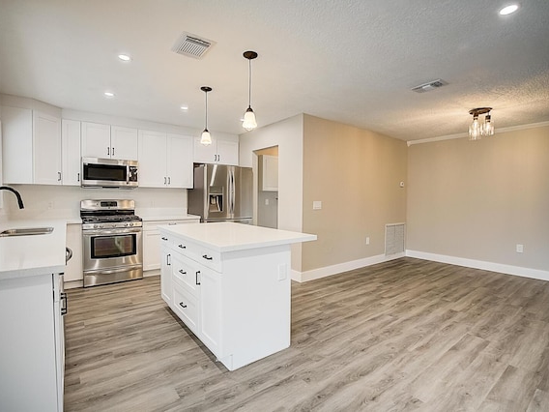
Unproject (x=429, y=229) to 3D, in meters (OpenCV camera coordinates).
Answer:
(3.13, 0.48, 5.88)

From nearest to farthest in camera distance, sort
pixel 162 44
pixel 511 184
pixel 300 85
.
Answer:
1. pixel 162 44
2. pixel 300 85
3. pixel 511 184

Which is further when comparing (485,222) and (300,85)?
(485,222)

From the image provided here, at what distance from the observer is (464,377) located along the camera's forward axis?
2.07 metres

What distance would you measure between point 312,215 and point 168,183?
2457 millimetres

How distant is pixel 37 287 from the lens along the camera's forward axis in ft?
4.29

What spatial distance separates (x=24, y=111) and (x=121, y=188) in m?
1.53

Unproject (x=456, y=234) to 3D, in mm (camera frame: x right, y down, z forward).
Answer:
(3419, 537, 5491)

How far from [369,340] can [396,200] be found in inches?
158

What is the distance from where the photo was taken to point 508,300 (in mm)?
3645

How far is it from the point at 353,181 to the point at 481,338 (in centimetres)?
288

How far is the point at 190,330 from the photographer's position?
2.58m

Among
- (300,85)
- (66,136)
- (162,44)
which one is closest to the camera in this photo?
(162,44)

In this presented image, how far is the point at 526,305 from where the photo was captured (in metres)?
3.49

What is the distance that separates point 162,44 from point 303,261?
318 centimetres

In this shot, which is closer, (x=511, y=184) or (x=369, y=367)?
(x=369, y=367)

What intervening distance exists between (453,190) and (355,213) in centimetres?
209

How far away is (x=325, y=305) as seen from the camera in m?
3.35

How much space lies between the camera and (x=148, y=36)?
2.13 m

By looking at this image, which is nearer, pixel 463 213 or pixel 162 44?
pixel 162 44

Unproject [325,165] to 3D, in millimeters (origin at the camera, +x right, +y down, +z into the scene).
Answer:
(784, -625, 4476)

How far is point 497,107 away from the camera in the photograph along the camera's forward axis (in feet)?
12.6

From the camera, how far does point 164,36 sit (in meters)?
2.14
